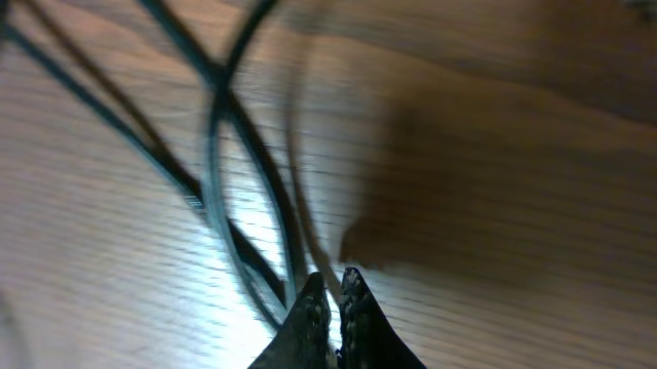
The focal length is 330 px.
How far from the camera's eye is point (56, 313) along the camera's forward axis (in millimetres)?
131

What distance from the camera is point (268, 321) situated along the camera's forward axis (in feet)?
0.38

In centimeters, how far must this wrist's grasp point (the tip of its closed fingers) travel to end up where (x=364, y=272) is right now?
1.8

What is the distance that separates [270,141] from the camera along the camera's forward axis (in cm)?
10.2

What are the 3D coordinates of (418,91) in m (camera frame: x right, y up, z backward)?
(0.026, 0.025, -0.093)

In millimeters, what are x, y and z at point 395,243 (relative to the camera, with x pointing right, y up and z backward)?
(22, -19, -103)

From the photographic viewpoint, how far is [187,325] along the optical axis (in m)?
0.12

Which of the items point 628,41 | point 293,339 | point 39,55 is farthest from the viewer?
point 39,55

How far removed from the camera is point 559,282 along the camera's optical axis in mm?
98

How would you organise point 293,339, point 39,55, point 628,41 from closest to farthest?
1. point 293,339
2. point 628,41
3. point 39,55

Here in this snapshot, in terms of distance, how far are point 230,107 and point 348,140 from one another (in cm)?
3.8

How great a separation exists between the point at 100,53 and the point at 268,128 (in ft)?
0.20

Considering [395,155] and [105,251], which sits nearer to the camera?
[395,155]

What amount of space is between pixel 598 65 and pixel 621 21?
11 mm

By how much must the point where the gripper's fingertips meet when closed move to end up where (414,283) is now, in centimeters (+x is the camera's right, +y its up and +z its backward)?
(2.8, 0.3, -1.0)

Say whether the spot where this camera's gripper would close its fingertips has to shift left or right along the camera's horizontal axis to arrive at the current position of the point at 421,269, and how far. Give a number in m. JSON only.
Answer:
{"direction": "right", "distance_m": 0.030}

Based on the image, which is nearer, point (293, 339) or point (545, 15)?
point (293, 339)

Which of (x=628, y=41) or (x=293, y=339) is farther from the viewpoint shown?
(x=628, y=41)

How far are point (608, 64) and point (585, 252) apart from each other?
0.05m

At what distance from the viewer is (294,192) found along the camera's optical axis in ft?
0.34

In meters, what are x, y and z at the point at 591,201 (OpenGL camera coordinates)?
(0.074, -0.005, -0.091)

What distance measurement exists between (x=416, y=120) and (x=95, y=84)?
0.10 m

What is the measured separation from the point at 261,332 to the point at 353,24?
0.10 meters

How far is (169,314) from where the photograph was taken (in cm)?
12.2

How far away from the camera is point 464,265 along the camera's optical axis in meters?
0.10

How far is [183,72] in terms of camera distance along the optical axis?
0.334 ft

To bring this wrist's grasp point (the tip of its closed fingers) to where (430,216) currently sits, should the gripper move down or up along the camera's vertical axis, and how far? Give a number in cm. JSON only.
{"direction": "up", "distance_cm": 2.5}
